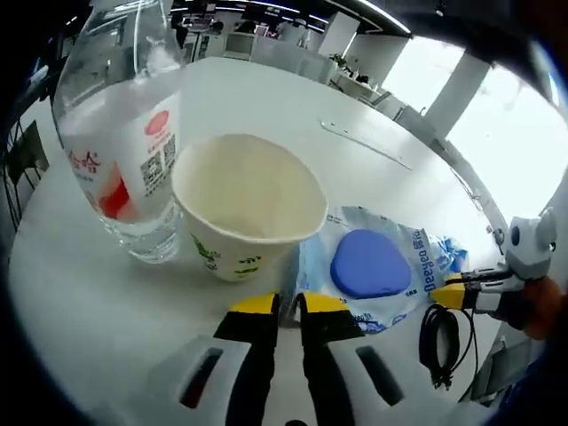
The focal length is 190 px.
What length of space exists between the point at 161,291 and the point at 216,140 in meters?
0.107

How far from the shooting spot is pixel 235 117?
268 millimetres

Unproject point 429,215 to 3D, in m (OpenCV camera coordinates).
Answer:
(0.299, 0.008, 0.318)

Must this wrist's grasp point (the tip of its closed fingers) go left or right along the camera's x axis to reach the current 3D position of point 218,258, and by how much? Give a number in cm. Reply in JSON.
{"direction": "left", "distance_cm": 3.2}

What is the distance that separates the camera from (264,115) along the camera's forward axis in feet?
0.993

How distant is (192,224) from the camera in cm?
6.9

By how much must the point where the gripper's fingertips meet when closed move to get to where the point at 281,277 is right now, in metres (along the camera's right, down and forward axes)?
(-0.004, 0.002, 0.017)

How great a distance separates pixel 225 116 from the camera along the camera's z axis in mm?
260

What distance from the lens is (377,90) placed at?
3251 millimetres

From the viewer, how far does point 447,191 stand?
1.735ft

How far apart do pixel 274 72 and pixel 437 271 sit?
0.818 m

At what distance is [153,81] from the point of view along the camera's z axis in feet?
0.128

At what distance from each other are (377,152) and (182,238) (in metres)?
0.430

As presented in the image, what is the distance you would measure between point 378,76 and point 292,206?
5057 mm

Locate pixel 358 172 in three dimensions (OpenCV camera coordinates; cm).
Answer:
(11.2, -6.4, 28.9)

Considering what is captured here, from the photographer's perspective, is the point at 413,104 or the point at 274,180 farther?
the point at 413,104

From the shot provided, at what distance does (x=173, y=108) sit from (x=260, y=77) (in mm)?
589

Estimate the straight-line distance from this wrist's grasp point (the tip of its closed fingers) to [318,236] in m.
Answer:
0.057

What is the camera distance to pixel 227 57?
1.714 m

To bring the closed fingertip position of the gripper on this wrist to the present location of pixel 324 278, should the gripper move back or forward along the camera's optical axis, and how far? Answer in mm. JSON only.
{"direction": "forward", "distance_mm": 21}

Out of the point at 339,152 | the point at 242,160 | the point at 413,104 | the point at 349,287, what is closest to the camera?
the point at 242,160

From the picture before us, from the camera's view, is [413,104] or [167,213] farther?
[413,104]

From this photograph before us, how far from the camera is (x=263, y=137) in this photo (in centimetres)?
25.5

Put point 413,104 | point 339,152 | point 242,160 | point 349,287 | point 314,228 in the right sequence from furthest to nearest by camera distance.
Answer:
1. point 413,104
2. point 339,152
3. point 349,287
4. point 242,160
5. point 314,228

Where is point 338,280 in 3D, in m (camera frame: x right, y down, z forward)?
(0.041, 0.057, 0.144)

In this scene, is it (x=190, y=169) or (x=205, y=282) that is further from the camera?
(x=205, y=282)

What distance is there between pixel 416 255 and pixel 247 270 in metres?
0.217
